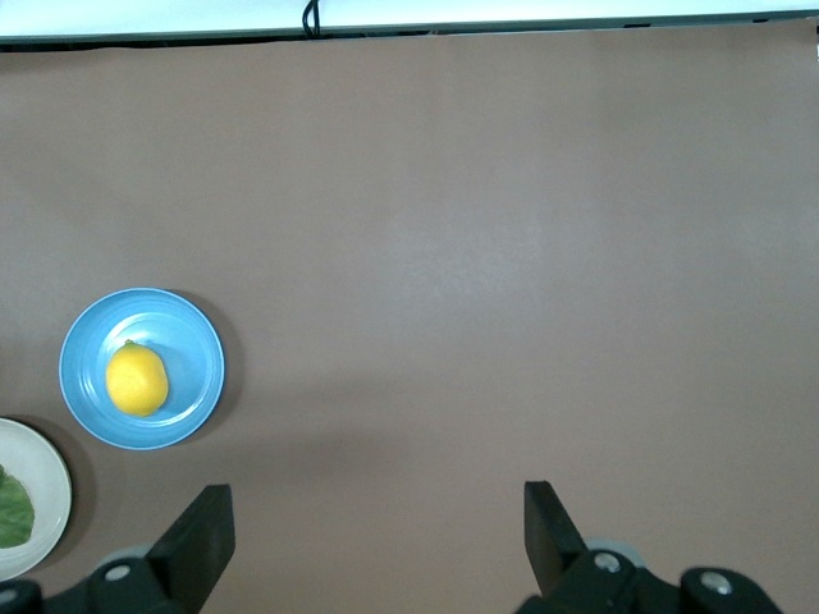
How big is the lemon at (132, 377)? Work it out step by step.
Actual size ≈ 7.7 cm
Endpoints: (112, 357), (160, 405)
Size in pixels = √((160 − 112)² + (405 − 357)²) = 68 px
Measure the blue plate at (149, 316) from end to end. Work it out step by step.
Actual size ≈ 19.8 cm
Endpoints: (84, 426), (199, 311)
Size in pixels = √((199 − 84)² + (426 − 311)²) = 163 px
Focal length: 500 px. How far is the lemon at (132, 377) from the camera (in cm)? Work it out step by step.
Depth = focal length × actual size ÷ size in pixels = 500 × 7.7 ÷ 68 = 56.6 cm
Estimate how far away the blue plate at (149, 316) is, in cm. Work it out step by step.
Depth = focal length × actual size ÷ size in pixels = 500 × 19.8 ÷ 163 = 60.7 cm
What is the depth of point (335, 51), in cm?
64.1
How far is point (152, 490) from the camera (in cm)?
62.2
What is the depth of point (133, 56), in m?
0.630
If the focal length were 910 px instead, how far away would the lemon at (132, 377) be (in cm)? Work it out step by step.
Depth = focal length × actual size ÷ size in pixels = 910 × 7.7 ÷ 68 = 103.0 cm
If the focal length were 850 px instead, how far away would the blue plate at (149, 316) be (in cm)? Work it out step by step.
Depth = focal length × actual size ÷ size in pixels = 850 × 19.8 ÷ 163 = 103.3 cm
